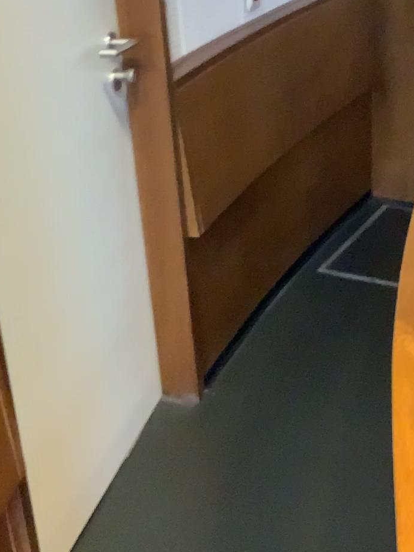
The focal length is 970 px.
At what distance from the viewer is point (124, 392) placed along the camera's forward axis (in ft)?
8.04

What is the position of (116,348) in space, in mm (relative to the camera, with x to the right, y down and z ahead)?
(-217, 172, 2369)

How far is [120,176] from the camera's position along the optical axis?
2320 mm

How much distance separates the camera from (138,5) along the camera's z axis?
2.16m

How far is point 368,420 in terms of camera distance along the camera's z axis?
2518 millimetres

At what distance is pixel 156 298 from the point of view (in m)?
2.55

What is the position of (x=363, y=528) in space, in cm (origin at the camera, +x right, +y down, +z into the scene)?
(35, 55, 216)

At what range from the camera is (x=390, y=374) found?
1.31m

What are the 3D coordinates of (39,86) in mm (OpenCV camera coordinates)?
(-330, -374, 1917)

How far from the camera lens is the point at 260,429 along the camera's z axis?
251cm

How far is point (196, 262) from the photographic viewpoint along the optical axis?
2.63m

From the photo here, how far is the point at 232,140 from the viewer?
8.89ft
